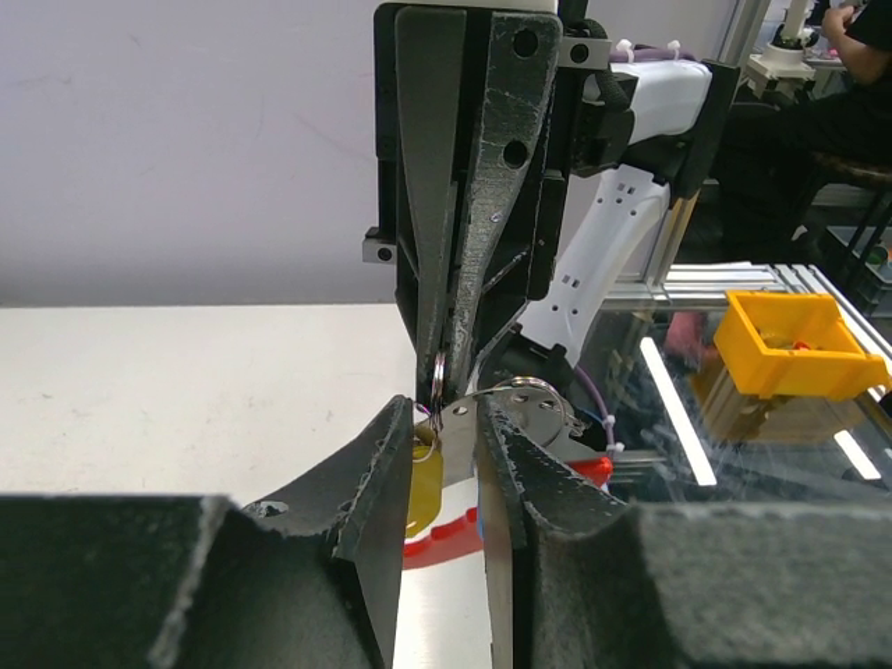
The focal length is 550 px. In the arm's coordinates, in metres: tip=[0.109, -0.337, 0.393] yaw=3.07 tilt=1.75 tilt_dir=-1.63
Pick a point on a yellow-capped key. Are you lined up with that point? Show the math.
Yellow-capped key: pixel (428, 487)
Spot straight below the gripper: (446, 414)
Gap right in the picture ≈ -0.005 m
Gap up in the picture ≈ -0.011 m
Picture right, in the arm's axes = (cos(yaw), sin(yaw)) = (cos(3.07), sin(3.07)) = (-0.997, 0.072)
Picture up, in the arm's axes = (-sin(yaw), cos(yaw)) = (-0.072, -0.997)
Move = gap right × picture right + gap up × picture up = -0.005 × (-0.997, 0.072) + (-0.011) × (-0.072, -0.997) = (0.006, 0.011) m
New position = tip + move = (0.109, -0.337) + (0.006, 0.011) = (0.115, -0.326) m
Length of the move = √(0.006² + 0.011²) = 0.013 m
Lined up (within 0.02 m)? 0.013 < 0.02, so yes
